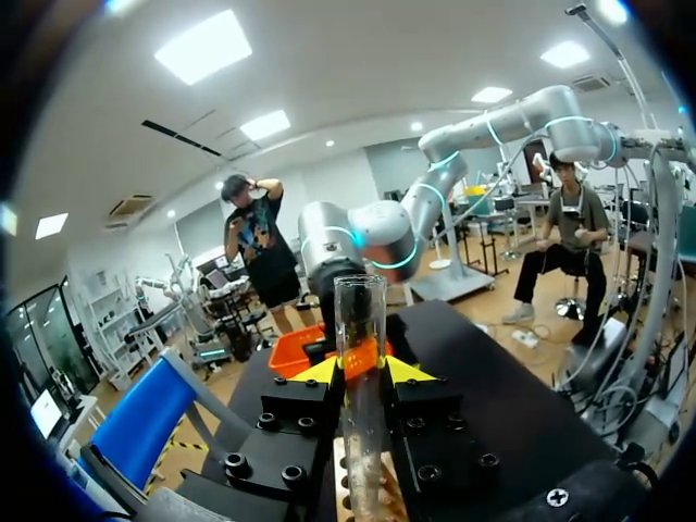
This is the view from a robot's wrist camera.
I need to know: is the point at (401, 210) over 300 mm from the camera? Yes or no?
yes
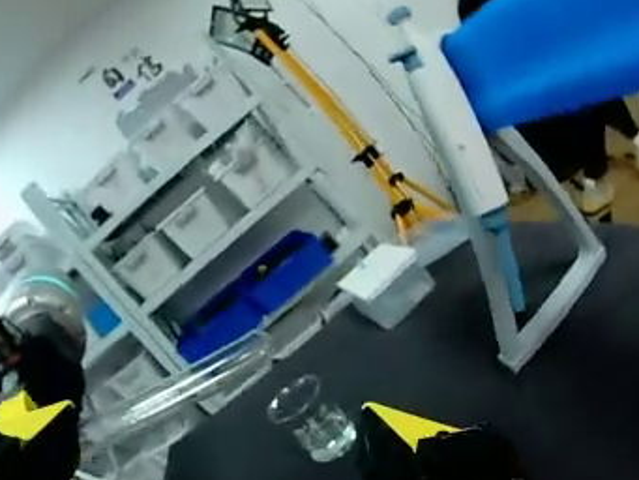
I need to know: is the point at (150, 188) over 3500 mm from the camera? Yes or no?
no
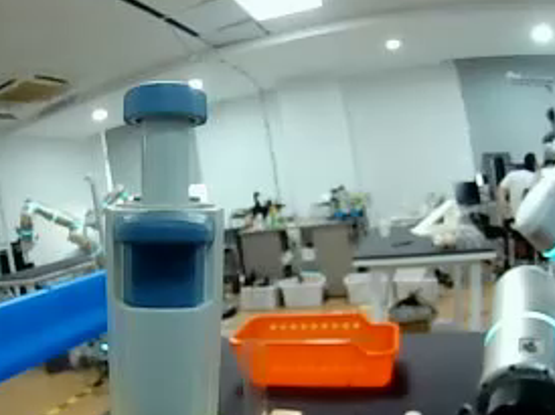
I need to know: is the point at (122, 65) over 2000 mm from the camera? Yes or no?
yes
